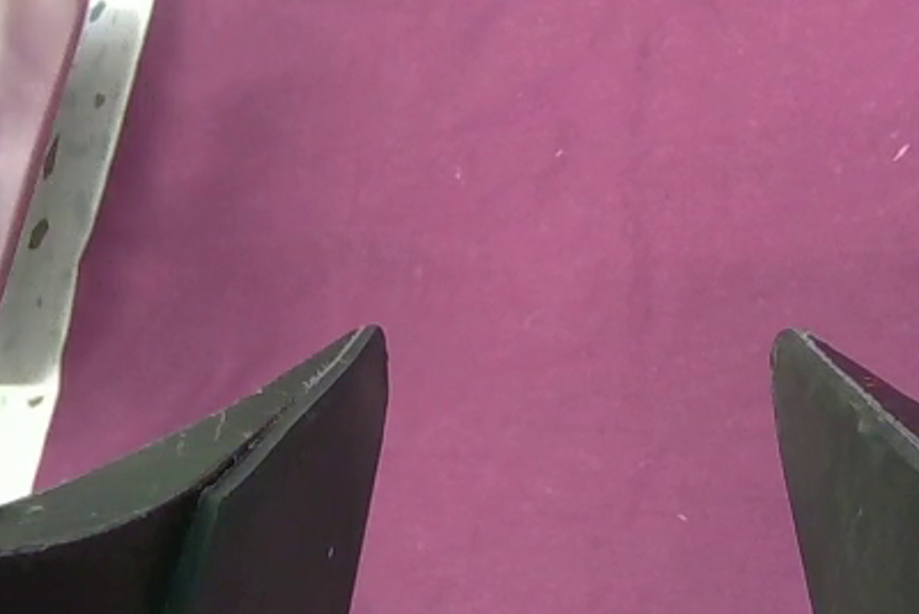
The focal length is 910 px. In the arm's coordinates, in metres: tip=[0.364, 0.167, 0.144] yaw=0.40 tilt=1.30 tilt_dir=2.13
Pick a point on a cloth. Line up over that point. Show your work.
Cloth: pixel (616, 33)
Going straight down, the gripper lands at: (811, 455)
Offset right in the picture ≈ -0.053 m
Offset up in the picture ≈ 0.152 m
Picture right, in the arm's axes = (cos(yaw), sin(yaw)) = (cos(0.40), sin(0.40)) = (0.921, 0.389)
Picture up, in the arm's axes = (-sin(yaw), cos(yaw)) = (-0.389, 0.921)
Move = offset right × picture right + offset up × picture up = -0.053 × (0.921, 0.389) + 0.152 × (-0.389, 0.921) = (-0.108, 0.119) m
New position = tip + move = (0.364, 0.167) + (-0.108, 0.119) = (0.256, 0.286) m
Length of the move = √((-0.108)² + 0.119²) = 0.161 m
Lined up before the move (within 0.02 m)? 0.161 ≥ 0.02, so no
